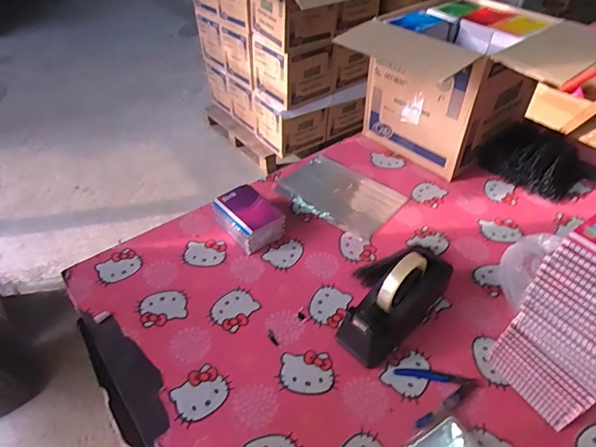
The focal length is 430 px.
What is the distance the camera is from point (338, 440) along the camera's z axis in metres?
0.60

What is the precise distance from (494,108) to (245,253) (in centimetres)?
65.2

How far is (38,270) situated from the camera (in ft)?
6.63

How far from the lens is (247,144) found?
2.77 m

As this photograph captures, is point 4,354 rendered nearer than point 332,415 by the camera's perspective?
No

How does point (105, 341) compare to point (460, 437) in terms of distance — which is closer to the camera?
point (460, 437)

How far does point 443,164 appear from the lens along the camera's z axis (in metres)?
1.04

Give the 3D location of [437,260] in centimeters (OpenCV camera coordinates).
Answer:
(23.7, 6.3, 72.9)

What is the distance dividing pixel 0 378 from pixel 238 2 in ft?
7.06

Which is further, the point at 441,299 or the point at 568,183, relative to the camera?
the point at 568,183

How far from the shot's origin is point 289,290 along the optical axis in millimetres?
800

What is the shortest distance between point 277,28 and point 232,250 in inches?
67.06

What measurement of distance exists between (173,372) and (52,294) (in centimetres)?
162.9

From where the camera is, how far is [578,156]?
1062 millimetres

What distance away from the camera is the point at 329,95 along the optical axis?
2514mm

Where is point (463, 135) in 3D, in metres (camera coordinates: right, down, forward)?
(0.368, -0.197, 0.956)

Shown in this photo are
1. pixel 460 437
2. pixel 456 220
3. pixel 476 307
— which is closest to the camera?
pixel 460 437

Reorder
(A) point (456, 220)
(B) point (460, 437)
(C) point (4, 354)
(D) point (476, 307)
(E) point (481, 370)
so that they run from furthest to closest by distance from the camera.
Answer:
(C) point (4, 354)
(A) point (456, 220)
(D) point (476, 307)
(E) point (481, 370)
(B) point (460, 437)

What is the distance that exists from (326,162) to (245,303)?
1.565 ft

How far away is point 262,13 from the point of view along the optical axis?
2242 mm

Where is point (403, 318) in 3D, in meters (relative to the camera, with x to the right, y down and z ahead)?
(0.165, 0.149, 0.672)

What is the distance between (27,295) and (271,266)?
1654 millimetres

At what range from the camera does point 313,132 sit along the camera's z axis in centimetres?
261.4
